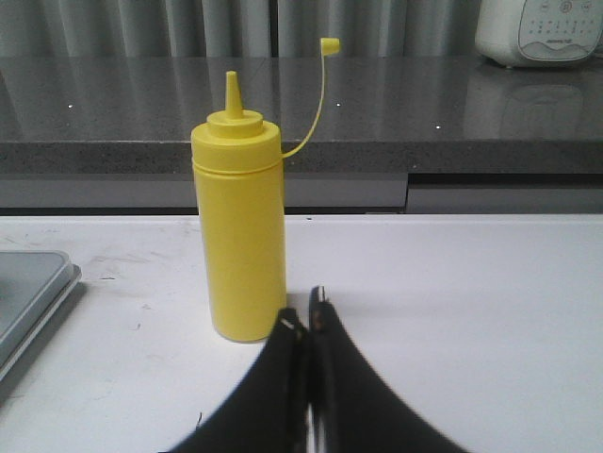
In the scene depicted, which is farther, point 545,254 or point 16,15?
point 16,15

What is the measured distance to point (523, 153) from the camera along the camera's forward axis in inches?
20.43

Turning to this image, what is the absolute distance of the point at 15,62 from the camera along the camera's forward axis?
3.374 feet

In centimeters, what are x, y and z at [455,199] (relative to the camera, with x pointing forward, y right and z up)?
(55.7, 18.8, 1.9)

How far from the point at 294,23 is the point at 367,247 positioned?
0.786 metres

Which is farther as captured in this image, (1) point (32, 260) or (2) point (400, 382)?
(1) point (32, 260)

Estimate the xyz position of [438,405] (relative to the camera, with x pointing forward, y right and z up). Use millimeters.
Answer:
(312, 93, -126)

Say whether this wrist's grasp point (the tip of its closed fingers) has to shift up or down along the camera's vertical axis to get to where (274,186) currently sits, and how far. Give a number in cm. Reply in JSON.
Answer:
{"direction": "up", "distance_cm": 5.2}

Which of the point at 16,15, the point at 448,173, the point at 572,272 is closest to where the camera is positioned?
the point at 572,272

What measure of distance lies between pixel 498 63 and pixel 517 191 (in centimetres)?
50.6

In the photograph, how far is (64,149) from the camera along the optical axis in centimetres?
53.0

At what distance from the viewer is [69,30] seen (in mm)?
1102

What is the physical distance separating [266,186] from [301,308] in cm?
14.0

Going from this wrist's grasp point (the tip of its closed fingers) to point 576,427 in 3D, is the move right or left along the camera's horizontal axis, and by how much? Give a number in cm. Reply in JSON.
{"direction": "right", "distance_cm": 17.2}

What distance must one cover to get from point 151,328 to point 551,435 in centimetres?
29.8

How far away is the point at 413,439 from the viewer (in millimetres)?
62

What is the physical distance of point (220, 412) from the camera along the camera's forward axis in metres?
0.071

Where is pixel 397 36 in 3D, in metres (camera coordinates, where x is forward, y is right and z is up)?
(1.128, 0.238, 0.432)

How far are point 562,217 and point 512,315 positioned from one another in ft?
0.729

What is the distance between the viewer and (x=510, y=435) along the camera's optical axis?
29.0 centimetres

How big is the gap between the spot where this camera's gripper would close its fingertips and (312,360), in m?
0.026

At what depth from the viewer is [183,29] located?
3.655 feet

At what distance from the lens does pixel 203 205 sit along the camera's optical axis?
1.068ft

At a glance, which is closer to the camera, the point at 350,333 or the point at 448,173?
the point at 350,333

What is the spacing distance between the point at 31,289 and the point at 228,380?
18.1 centimetres

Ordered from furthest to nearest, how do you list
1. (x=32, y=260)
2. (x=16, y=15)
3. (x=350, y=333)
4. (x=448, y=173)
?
1. (x=16, y=15)
2. (x=448, y=173)
3. (x=32, y=260)
4. (x=350, y=333)

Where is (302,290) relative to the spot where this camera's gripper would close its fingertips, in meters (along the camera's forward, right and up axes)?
(0.315, 0.001, -0.037)
